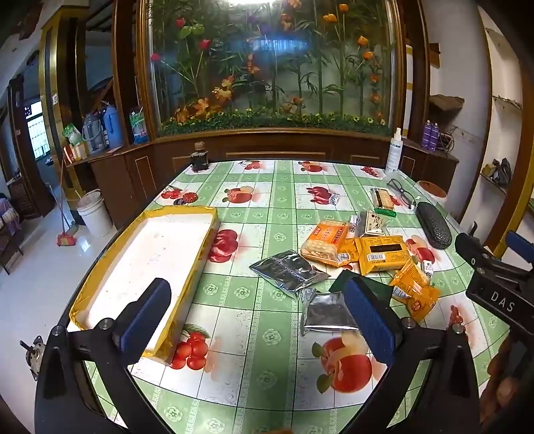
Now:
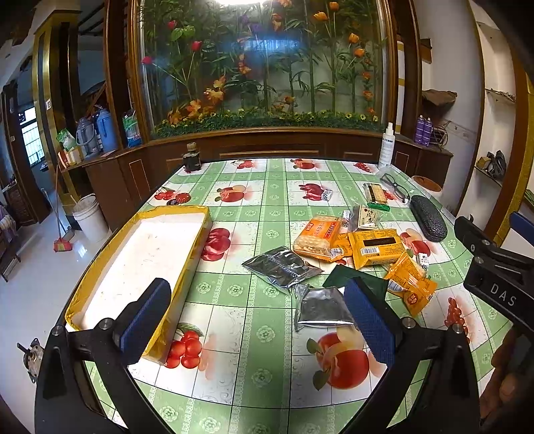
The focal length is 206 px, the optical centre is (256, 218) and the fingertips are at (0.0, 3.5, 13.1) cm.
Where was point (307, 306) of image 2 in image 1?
[313, 311]
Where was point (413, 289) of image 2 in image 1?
[417, 296]
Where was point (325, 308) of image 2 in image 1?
[331, 313]
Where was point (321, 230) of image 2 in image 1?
[329, 235]
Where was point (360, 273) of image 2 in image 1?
[365, 278]
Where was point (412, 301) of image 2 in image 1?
[415, 308]
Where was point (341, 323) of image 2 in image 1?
[346, 328]
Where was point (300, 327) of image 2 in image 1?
[306, 331]
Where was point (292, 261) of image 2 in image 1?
[300, 265]
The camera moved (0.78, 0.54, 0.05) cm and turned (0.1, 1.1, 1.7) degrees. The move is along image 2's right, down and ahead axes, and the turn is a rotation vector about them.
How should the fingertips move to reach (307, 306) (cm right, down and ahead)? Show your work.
In image 1: (313, 311)
Lens distortion: too large to triangulate
Depth ~ 23.4 cm
Right of the camera ~ 6.3 cm
Down from the camera ~ 10.9 cm
From the fingertips = (right, down, depth) - fingertips = (6.3, 10.9, 23.4) - (0.0, 3.5, 13.1) = (6.3, 7.4, 10.3) cm
Is that point where the fingertips would close? no
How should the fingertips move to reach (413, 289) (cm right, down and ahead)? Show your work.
In image 1: (417, 296)
Lens distortion: too large to triangulate
Depth ~ 21.7 cm
Right of the camera ~ 22.3 cm
Down from the camera ~ 10.1 cm
From the fingertips = (right, down, depth) - fingertips = (22.3, 10.1, 21.7) - (0.0, 3.5, 13.1) = (22.3, 6.6, 8.6) cm
Is that point where the fingertips would close? no
